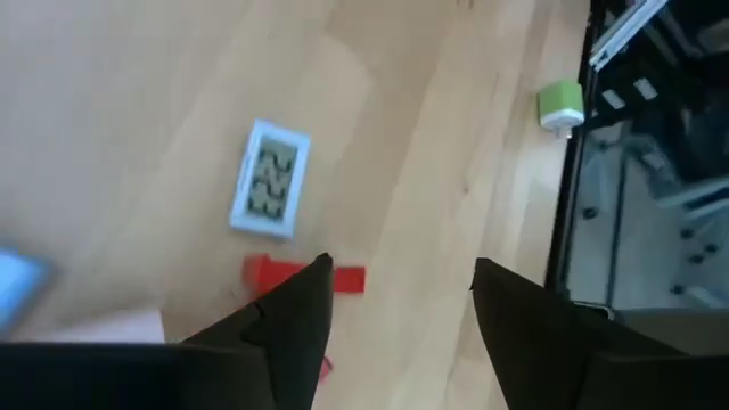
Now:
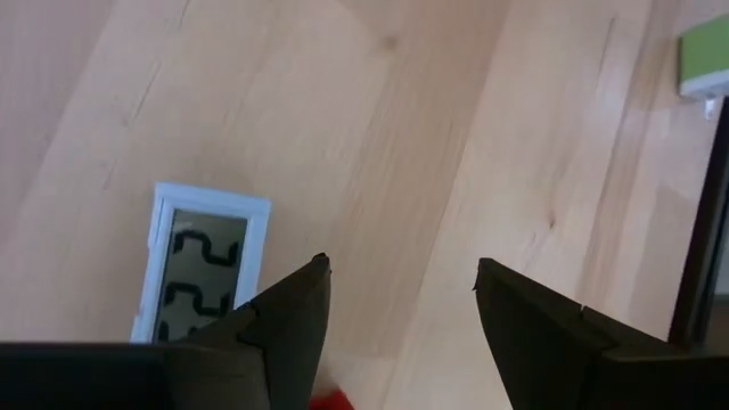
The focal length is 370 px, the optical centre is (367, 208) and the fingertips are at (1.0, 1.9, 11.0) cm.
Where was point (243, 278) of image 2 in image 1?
[293, 182]
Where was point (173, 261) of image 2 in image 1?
[258, 166]
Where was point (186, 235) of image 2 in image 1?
[266, 152]
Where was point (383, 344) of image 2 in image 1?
[365, 243]
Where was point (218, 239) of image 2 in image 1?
[281, 157]
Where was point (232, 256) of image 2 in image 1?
[288, 167]
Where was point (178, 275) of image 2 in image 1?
[259, 174]
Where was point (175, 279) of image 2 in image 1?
[258, 175]
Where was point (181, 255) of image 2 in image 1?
[262, 163]
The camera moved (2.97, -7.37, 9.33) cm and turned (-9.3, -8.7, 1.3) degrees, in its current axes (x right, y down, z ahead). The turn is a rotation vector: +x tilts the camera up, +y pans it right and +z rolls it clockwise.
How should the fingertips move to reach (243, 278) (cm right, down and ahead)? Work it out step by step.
In image 1: (293, 182)
Lens distortion: small
Without the rotation = (293, 182) rotated by (9.3, 8.7, -1.3) degrees = (348, 122)
Parallax in y = 122 - 278 = -156 px
Pixels from centre = 122 - 208 = -86 px
Depth = (focal length × move down - pixels from centre × move ahead) / parallax = (370 × (-7.37) - (-86) × 9.33) / (-156) = (-2726.9 - (-802.38)) / (-156) = -1924.52 / (-156) = 12.3 cm
Right of the camera = (x - centre x) × depth / focal length = (243 - 367) × 12.3 / 370 = -4.1 cm
Down from the camera = (y - centre y) × depth / focal length = (278 - 208) × 12.3 / 370 = 2.3 cm
From the fingertips = (right, down, depth) - fingertips = (-4.1, 2.3, 12.3) - (1.0, 1.9, 11.0) = (-5.1, 0.4, 1.3) cm
Between the fingers? no
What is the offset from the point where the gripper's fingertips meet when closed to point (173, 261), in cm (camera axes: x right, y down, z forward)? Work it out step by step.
In image 1: (258, 166)
Lens distortion: small
Without the rotation = (258, 166) rotated by (9.3, 8.7, -1.3) degrees = (313, 108)
Parallax in y = 108 - 261 = -153 px
Pixels from centre = 108 - 208 = -100 px
Depth = (focal length × move down - pixels from centre × move ahead) / parallax = (370 × (-7.37) - (-100) × 9.33) / (-153) = (-2726.9 - (-933)) / (-153) = -1793.9 / (-153) = 11.7 cm
Right of the camera = (x - centre x) × depth / focal length = (173 - 367) × 11.7 / 370 = -6.1 cm
Down from the camera = (y - centre y) × depth / focal length = (261 - 208) × 11.7 / 370 = 1.7 cm
From the fingertips = (right, down, depth) - fingertips = (-6.1, 1.7, 11.7) - (1.0, 1.9, 11.0) = (-7.1, -0.2, 0.7) cm
Between the fingers? no
